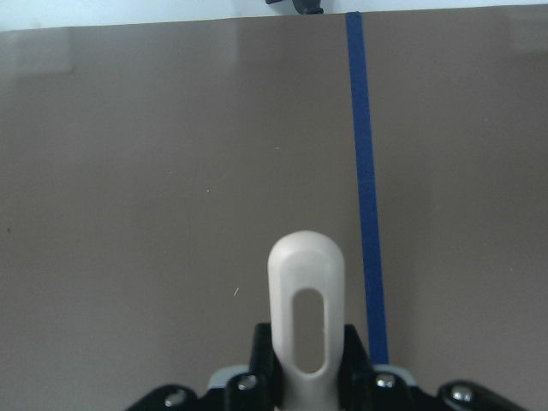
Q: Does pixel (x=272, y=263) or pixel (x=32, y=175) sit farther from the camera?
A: Pixel (x=32, y=175).
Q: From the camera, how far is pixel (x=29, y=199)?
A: Approx. 23.6cm.
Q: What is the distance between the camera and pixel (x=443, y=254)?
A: Approx. 22.2cm.
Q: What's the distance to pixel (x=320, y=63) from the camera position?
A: Approx. 23.9cm.
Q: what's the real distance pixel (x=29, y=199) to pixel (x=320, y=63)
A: Approx. 19.2cm.
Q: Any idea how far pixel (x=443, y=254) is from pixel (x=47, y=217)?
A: Approx. 23.0cm.
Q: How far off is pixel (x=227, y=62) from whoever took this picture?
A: Approx. 24.2cm.
